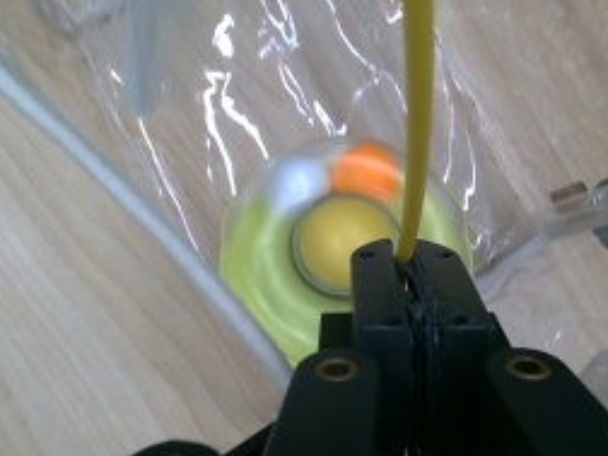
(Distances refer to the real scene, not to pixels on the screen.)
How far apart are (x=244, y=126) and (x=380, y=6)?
11.2cm

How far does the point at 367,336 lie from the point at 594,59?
0.338 metres

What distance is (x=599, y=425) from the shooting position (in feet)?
0.186

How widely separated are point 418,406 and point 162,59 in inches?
10.52

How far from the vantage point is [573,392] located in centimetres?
6.3

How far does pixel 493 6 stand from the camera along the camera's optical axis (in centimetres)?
32.9

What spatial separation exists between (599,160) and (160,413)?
0.305 meters

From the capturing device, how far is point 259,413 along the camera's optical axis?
0.928 ft

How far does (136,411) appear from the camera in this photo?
277 millimetres

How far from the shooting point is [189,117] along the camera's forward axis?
0.298 metres

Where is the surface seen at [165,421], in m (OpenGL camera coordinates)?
(-0.071, -0.101, -0.278)

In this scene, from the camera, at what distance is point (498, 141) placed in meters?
0.319

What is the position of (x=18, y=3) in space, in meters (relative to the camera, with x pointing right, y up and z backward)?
(-0.149, 0.118, -0.296)

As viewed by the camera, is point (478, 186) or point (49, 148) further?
point (478, 186)

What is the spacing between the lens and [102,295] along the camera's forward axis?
0.282 meters

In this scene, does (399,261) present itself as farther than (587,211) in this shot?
No

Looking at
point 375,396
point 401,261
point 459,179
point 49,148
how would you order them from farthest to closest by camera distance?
point 459,179
point 49,148
point 401,261
point 375,396
